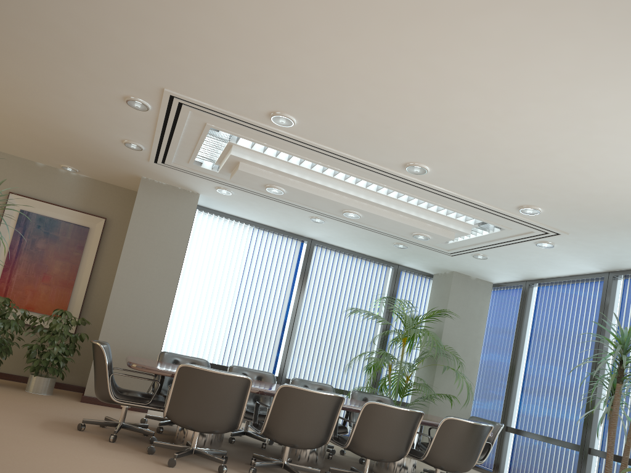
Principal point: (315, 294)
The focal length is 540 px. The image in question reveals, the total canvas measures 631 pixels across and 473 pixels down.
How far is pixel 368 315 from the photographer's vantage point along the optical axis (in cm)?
844

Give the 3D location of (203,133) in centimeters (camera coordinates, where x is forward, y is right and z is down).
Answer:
(531, -109, -157)

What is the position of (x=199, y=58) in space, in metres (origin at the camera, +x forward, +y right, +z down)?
(3.93, -0.84, -1.71)

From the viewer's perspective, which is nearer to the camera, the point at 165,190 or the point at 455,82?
the point at 455,82

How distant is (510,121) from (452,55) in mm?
851

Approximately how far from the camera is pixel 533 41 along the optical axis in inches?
118

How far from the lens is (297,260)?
8.82m

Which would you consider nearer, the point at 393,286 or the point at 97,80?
the point at 97,80

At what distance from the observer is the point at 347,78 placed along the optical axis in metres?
3.78

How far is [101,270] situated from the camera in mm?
7912

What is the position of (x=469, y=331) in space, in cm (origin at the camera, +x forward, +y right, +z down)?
(895, 254, 61)

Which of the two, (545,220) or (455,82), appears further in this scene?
(545,220)

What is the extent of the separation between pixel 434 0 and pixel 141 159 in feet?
15.1

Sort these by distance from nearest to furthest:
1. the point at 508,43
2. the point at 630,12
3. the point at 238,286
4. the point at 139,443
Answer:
the point at 630,12, the point at 508,43, the point at 139,443, the point at 238,286

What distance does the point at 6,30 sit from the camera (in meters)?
4.13

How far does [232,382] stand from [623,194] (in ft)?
12.2

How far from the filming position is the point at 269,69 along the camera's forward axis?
387 centimetres

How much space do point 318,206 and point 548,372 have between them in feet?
13.7

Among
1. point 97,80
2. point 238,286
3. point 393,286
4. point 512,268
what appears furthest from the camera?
point 393,286

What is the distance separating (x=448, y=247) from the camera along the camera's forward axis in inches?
297

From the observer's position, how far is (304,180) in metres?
5.74

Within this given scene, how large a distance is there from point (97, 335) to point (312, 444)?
173 inches

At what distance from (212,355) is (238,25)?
558 cm
